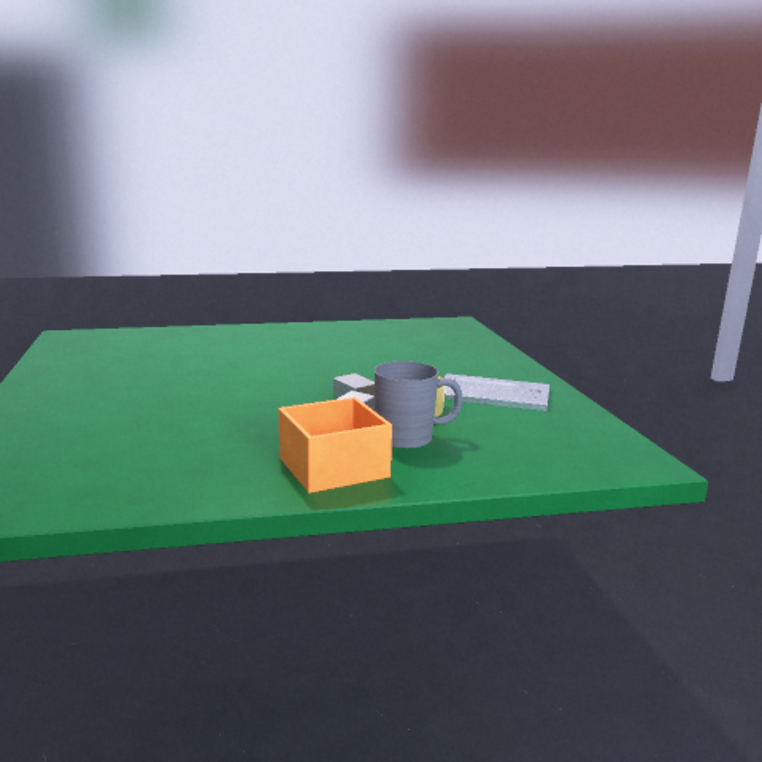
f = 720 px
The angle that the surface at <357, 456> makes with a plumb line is 0°.
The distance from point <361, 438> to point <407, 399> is 111 mm.
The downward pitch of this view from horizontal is 19°.
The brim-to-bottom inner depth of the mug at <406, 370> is 88 mm.
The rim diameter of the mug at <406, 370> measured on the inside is 78 mm.
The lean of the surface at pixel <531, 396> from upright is 89°.
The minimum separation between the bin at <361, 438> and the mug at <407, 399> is 31 mm.
